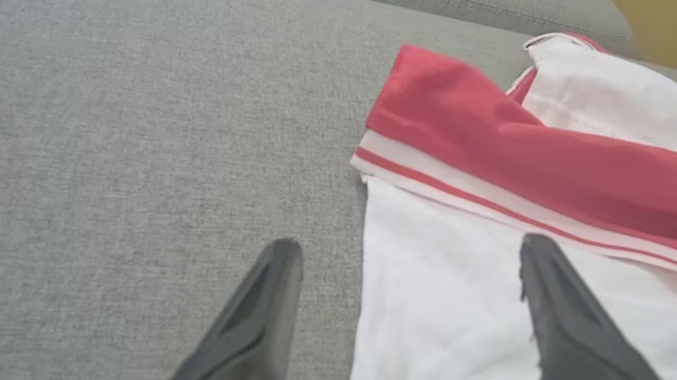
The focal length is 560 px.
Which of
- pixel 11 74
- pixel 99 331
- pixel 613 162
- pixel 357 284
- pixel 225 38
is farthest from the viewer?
pixel 225 38

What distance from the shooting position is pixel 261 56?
10.70 inches

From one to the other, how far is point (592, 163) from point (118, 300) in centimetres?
16.7

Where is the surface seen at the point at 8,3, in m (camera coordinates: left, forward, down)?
(0.147, 0.266, -0.083)

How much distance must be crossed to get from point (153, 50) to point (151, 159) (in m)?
0.076

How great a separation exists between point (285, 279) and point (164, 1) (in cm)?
24.6

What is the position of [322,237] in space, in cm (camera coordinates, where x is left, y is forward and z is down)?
(0.5, 19.0, 1.6)

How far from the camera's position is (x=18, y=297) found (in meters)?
0.154

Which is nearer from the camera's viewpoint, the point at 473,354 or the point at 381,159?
the point at 473,354

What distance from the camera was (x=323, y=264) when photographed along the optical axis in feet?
0.594

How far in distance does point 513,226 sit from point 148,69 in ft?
0.534

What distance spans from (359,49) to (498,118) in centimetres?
12.1

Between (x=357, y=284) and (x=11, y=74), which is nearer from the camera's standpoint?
(x=357, y=284)

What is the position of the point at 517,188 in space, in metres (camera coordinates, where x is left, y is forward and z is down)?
(-0.070, 0.211, 0.000)

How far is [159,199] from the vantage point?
0.189 m

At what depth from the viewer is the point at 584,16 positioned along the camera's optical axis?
601 millimetres

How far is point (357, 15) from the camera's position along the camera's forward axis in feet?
1.150

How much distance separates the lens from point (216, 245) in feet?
0.586

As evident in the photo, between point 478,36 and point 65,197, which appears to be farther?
point 478,36

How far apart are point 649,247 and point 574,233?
0.090 feet

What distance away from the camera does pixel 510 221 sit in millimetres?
202

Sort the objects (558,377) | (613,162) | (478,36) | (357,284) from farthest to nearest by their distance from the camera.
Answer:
(478,36), (613,162), (357,284), (558,377)

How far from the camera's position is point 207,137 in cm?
21.6
